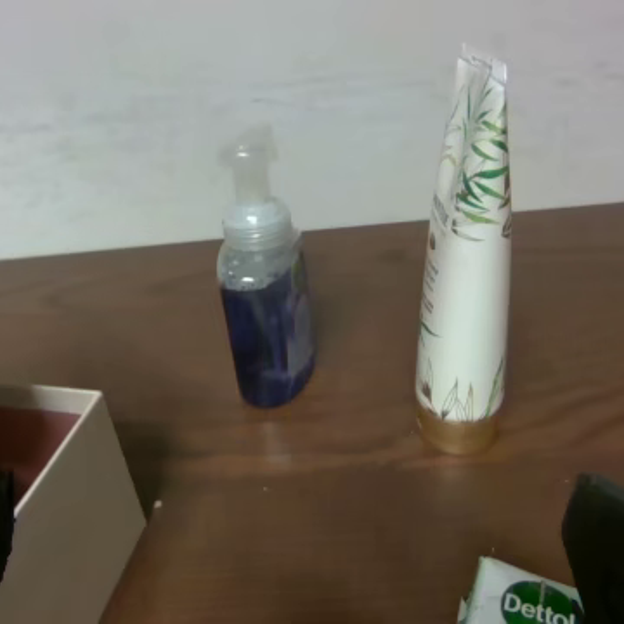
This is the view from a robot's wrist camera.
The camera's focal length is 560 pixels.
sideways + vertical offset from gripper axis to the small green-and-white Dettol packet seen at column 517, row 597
0.089 m right; 0.120 m down
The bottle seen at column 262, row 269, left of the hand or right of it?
left
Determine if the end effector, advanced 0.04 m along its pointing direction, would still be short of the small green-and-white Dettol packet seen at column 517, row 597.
yes
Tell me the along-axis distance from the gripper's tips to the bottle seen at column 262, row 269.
around 0.235 m
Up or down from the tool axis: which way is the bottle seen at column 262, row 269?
down
